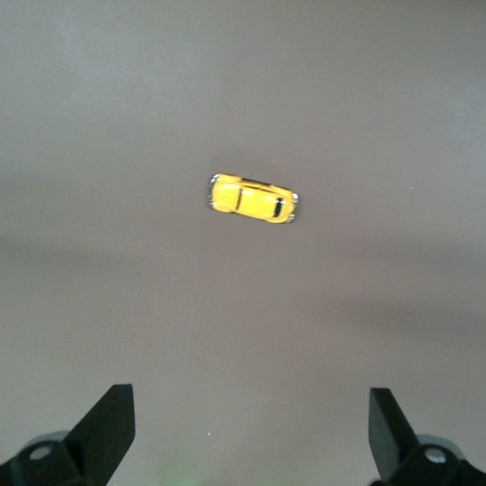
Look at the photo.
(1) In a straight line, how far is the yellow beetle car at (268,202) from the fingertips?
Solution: 34.9 cm.
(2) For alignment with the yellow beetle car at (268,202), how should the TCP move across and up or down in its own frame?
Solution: 0.1 cm left, then 7.9 cm up.
